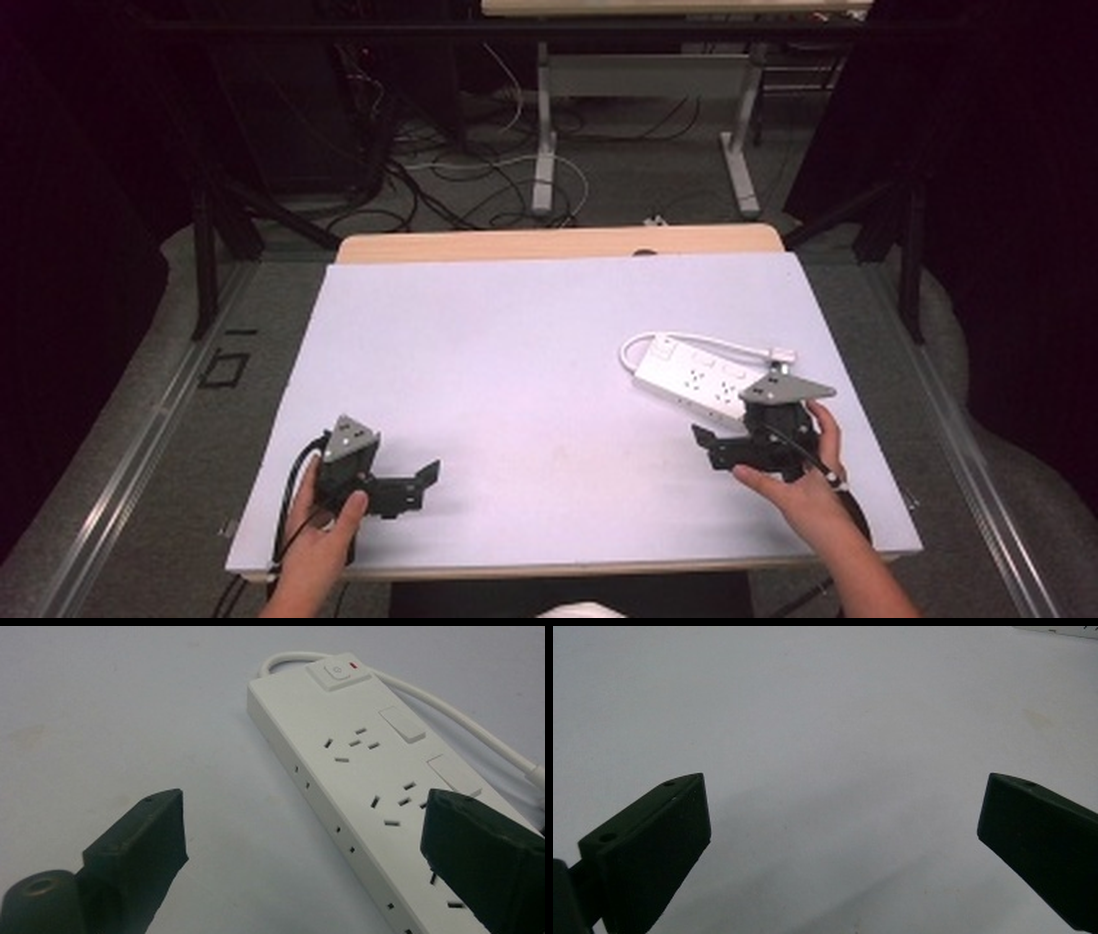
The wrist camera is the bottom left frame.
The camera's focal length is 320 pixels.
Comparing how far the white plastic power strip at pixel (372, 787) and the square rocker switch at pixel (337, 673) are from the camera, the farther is the square rocker switch.
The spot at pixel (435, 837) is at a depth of nine centimetres.
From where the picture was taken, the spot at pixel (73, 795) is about eighteen centimetres away.
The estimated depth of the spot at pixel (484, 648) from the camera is twenty-nine centimetres.
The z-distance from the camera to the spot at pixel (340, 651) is twenty-eight centimetres.
